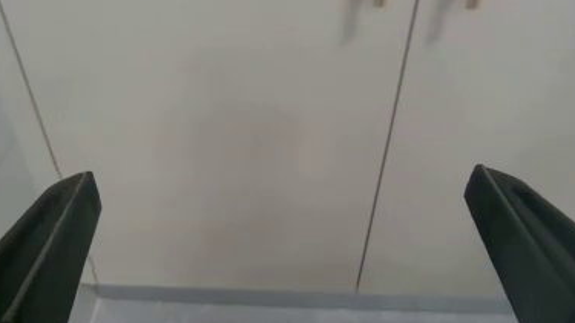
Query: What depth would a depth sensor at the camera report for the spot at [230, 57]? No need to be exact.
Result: 49 centimetres
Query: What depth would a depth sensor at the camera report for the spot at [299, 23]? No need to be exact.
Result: 47 centimetres
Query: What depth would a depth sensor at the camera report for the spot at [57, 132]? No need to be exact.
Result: 55 centimetres
